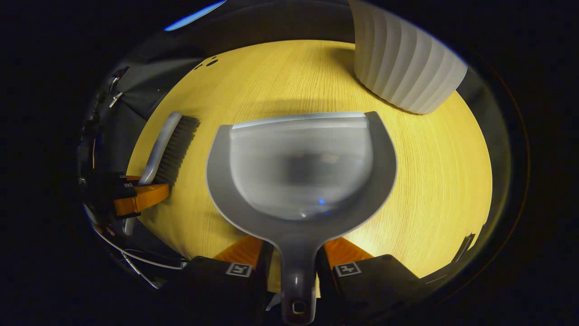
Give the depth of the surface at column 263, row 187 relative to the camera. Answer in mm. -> The depth is 158 mm.
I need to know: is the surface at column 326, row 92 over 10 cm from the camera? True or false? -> True.
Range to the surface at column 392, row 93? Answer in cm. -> Estimated at 15.6 cm.
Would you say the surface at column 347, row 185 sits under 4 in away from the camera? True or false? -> False.
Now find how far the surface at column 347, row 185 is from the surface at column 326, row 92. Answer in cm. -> Approximately 18.2 cm.
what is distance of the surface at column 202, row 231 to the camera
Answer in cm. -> Its depth is about 16.5 cm.
